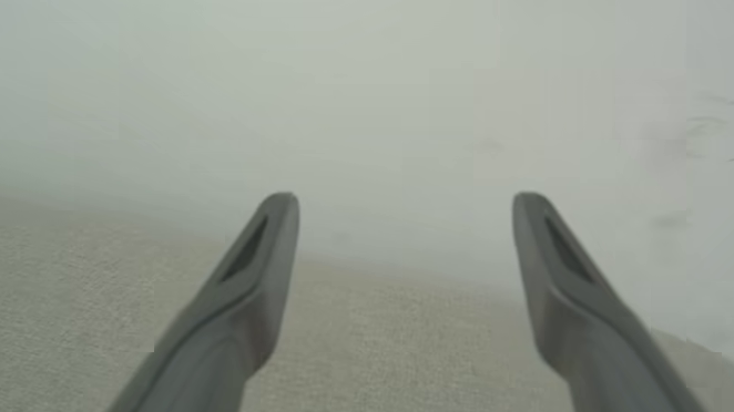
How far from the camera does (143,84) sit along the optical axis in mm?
614

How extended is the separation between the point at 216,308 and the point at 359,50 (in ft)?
1.654

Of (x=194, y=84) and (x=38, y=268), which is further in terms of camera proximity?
(x=194, y=84)

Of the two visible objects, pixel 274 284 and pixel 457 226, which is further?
pixel 457 226

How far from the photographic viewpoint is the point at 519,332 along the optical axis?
41.8 cm

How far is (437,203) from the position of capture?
0.617 metres

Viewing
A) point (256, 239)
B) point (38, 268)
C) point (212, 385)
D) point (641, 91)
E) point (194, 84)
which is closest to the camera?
point (212, 385)

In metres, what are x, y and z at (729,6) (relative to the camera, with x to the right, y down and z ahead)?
(0.333, -0.184, 0.469)

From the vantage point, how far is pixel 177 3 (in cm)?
56.5

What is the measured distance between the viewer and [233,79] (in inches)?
23.32

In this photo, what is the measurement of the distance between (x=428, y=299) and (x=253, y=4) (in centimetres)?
34.4

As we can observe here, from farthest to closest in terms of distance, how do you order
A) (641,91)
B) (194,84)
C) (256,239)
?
(194,84)
(641,91)
(256,239)

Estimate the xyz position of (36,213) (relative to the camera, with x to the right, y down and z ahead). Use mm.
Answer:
(-286, 6, 484)

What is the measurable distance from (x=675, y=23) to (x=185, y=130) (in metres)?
0.525

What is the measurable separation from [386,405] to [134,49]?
47.4 centimetres

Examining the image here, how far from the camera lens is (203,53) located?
0.585 meters

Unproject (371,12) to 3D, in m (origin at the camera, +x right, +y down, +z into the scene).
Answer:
(0.005, -0.193, 0.533)

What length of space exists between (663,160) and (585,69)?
0.130m

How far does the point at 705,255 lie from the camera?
23.01 inches

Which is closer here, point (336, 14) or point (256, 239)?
point (256, 239)

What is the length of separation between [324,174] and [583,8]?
32.3 centimetres

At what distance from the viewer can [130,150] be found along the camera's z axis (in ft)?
2.151

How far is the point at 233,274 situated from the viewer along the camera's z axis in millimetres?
88
